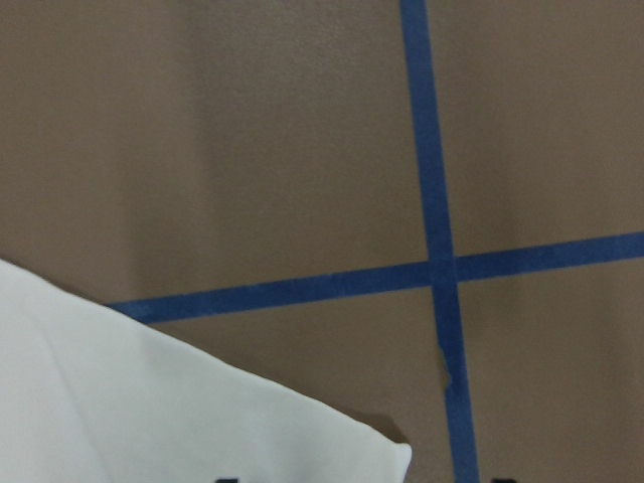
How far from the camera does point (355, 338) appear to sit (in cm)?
18.5

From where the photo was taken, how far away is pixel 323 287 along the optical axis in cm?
18.5

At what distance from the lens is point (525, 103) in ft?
0.594

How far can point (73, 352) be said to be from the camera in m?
0.184

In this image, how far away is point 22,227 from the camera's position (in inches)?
7.31

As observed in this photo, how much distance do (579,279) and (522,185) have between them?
0.142ft

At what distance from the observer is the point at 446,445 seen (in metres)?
0.187

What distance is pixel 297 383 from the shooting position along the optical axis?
0.187 meters

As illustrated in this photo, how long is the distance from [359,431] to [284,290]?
6.3cm

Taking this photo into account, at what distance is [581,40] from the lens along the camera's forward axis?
0.590ft

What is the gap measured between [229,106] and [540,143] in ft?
0.402

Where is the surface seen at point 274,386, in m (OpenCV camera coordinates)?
(-0.020, 0.059, 0.185)

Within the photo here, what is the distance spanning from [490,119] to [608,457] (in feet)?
0.470

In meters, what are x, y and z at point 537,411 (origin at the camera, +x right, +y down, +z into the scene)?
(0.086, 0.068, 0.186)

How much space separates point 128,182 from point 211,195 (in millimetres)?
34

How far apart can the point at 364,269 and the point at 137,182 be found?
96 mm

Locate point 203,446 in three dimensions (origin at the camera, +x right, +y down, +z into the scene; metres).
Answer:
(-0.048, 0.083, 0.186)

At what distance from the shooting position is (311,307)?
0.608 ft
